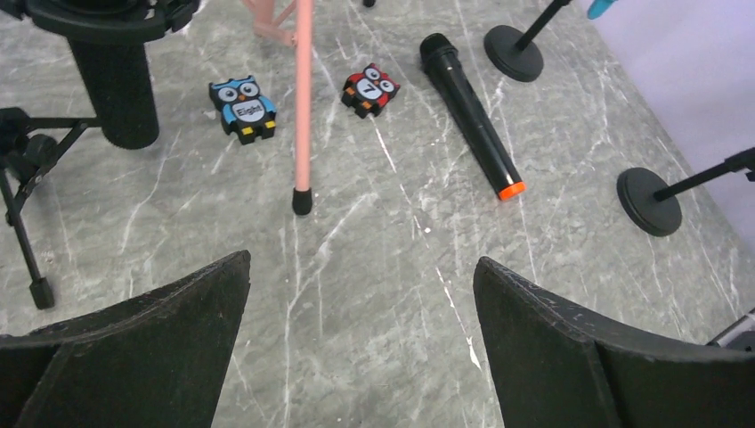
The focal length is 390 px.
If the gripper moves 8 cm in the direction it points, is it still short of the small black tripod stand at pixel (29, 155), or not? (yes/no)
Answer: Yes.
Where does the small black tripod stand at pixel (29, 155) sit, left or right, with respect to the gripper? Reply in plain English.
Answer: The lateral correction needed for the small black tripod stand at pixel (29, 155) is to the left.
